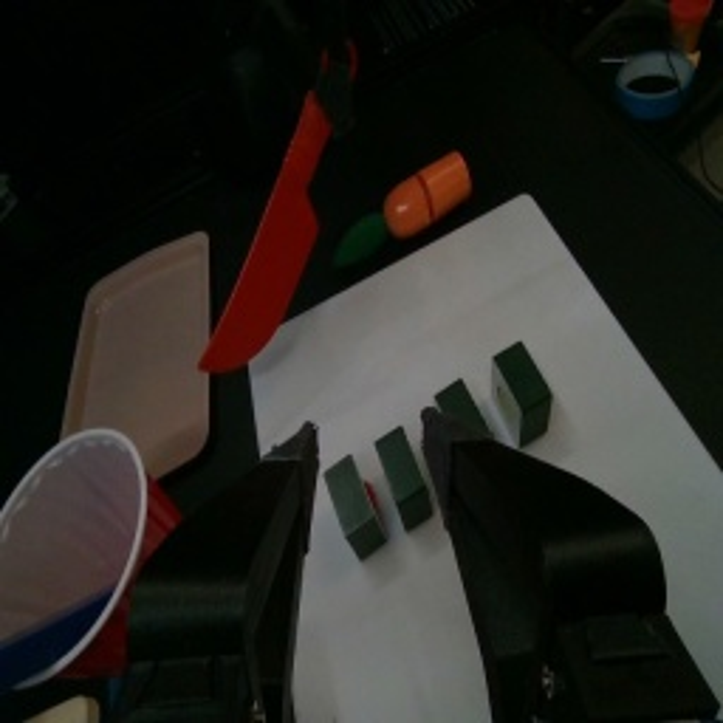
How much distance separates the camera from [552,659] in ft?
0.239

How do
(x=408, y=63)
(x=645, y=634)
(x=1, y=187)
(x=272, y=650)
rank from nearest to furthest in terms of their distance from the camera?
(x=645, y=634) → (x=272, y=650) → (x=408, y=63) → (x=1, y=187)

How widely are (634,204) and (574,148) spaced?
69 millimetres

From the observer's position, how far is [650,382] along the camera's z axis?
0.272 meters

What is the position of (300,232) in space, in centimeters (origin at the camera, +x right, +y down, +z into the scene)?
(-4.5, -7.5, 31.9)

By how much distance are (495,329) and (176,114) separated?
52.0 centimetres

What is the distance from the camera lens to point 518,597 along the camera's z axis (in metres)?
0.107

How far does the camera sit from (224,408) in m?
0.357

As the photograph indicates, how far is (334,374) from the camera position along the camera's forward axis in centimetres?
34.0

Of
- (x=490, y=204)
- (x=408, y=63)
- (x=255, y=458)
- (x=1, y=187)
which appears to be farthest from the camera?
(x=1, y=187)

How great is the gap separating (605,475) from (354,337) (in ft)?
0.622

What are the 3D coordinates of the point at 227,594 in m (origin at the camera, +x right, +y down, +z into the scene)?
(-0.022, 0.027, 0.070)

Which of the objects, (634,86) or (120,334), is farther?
(634,86)

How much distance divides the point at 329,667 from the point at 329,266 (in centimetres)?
24.6

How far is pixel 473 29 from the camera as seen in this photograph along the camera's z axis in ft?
1.629

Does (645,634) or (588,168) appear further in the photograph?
(588,168)

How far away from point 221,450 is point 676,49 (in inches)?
25.03

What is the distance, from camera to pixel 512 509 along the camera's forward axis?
0.274 feet

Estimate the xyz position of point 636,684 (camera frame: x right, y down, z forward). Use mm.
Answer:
(41, 35, 64)

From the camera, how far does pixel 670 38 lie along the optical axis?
1.783ft

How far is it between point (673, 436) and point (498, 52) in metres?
0.362

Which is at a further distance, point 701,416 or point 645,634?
point 701,416

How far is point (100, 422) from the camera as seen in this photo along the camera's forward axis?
38.5 cm
